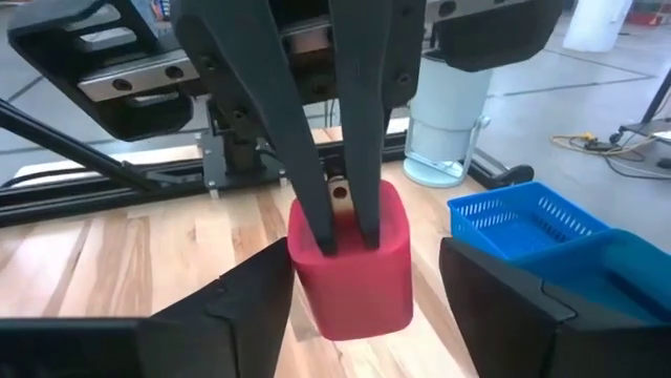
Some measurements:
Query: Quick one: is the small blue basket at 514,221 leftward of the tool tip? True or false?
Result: false
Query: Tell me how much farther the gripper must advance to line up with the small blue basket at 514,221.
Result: The small blue basket at 514,221 is 0.332 metres ahead.
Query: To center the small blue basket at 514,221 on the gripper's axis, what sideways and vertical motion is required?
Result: Go 0.236 metres right and 0.150 metres down.
